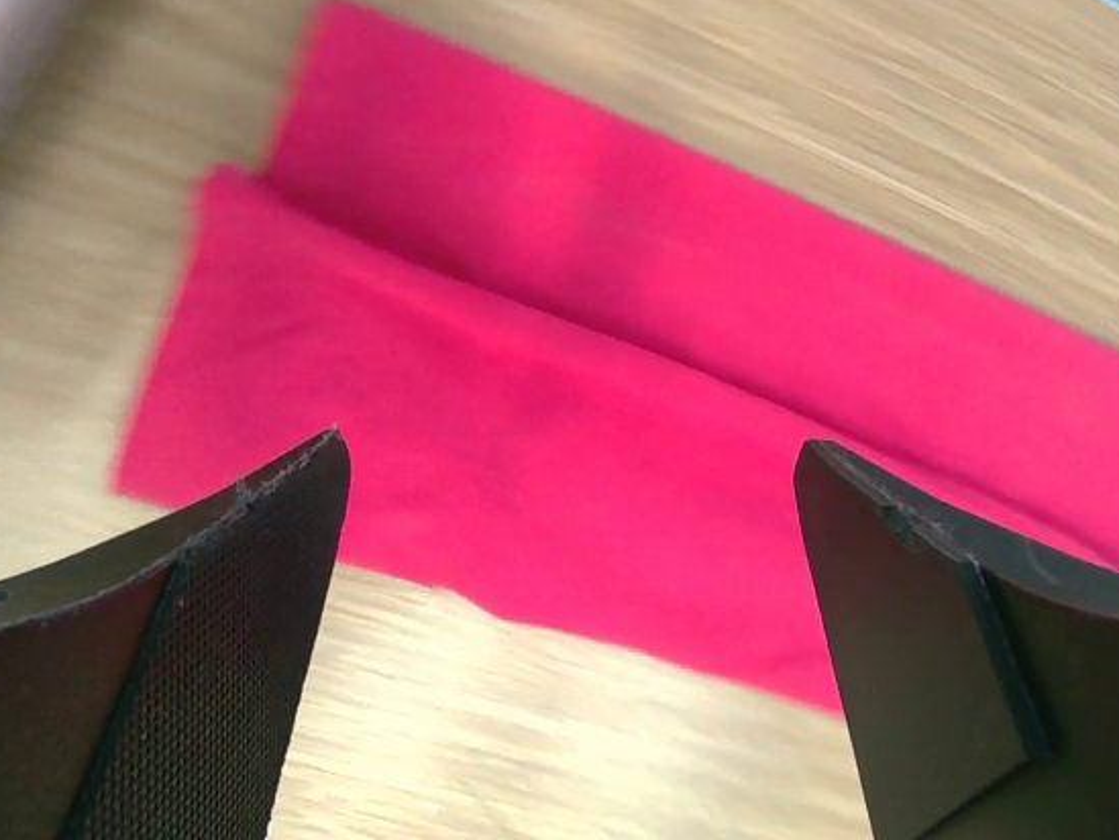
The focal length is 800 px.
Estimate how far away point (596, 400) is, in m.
0.287
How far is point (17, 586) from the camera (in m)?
0.080
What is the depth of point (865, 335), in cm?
30.8
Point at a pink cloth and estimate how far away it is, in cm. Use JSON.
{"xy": [575, 339], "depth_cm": 28.5}
